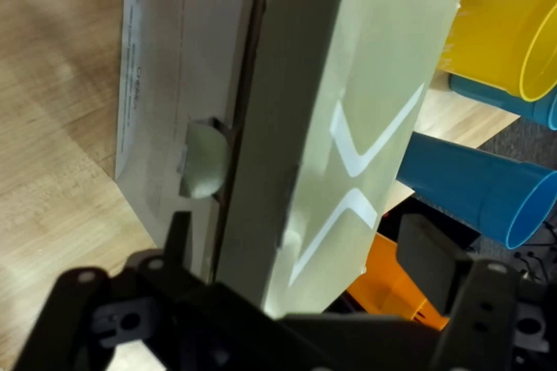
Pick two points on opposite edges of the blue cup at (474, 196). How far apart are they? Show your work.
Physical span ≈ 7.8 cm
Edge pixels: (466, 223), (488, 153)
Apparent span = √((488 - 466)² + (223 - 153)²) = 73 px
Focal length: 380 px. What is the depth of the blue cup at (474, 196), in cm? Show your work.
Depth = focal length · physical span / apparent span = 380 · 7.8 / 73 = 40.6 cm
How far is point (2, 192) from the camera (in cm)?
25.9
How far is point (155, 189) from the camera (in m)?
0.222
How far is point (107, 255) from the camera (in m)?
0.324
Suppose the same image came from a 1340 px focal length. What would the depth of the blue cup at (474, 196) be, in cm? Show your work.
Depth = focal length · physical span / apparent span = 1340 · 7.8 / 73 = 143.2 cm
